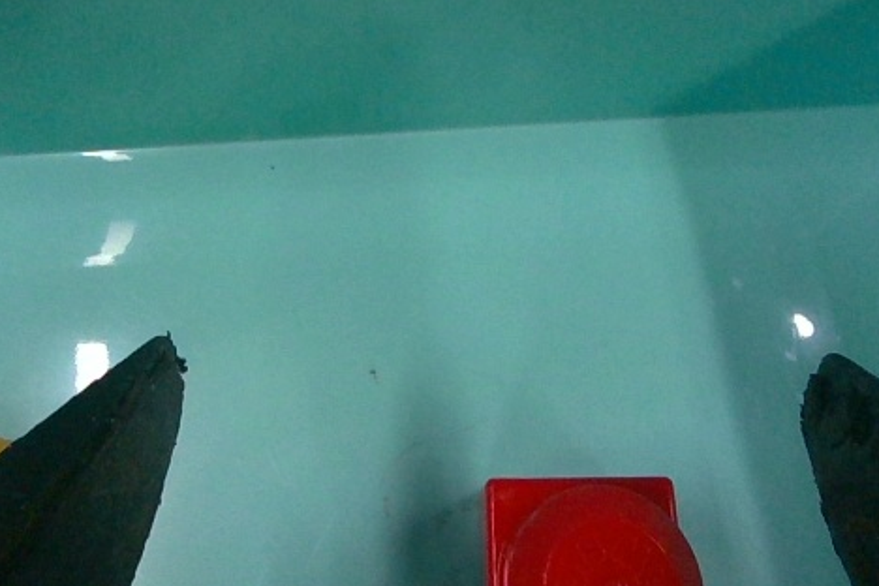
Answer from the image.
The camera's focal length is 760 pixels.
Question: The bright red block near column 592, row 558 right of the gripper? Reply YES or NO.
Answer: YES

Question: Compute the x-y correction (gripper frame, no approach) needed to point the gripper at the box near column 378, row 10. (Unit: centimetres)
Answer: It's 1.9 centimetres to the left and 2.7 centimetres up.

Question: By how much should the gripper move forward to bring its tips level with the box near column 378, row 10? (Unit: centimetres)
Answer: Still 7.4 centimetres.

